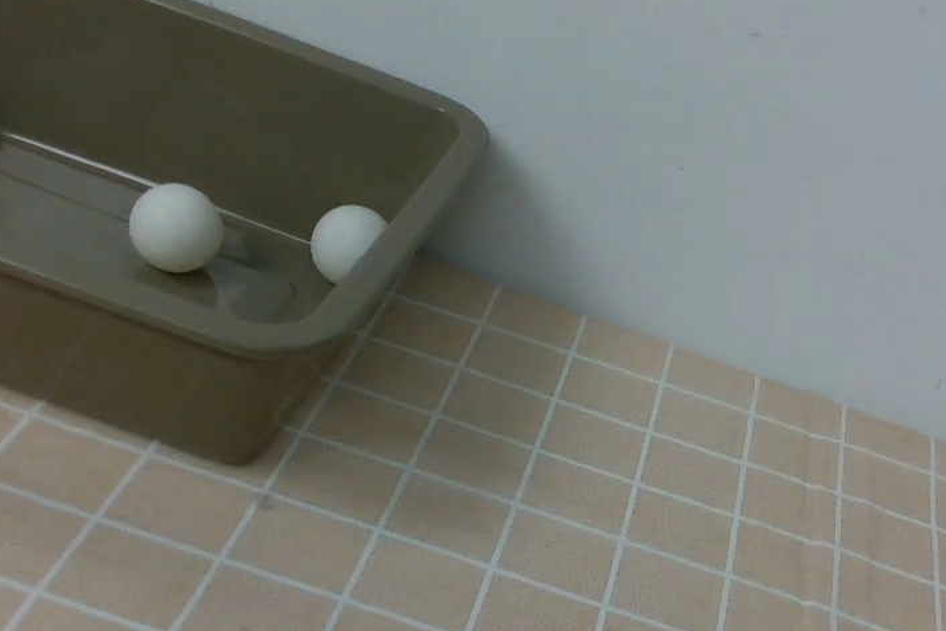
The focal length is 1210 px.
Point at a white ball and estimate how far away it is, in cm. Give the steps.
Location: (173, 219)
Edge pixels: (144, 259), (207, 197)
Span in pixels = sqrt((207 - 144)^2 + (259 - 197)^2) = 88 px
Actual span: about 4.0 cm
Depth = focal length * actual span / span in pixels = 1210 * 4.0 / 88 = 55.0 cm
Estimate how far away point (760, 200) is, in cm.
58.5
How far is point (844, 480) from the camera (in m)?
0.591
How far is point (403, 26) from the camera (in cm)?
57.4
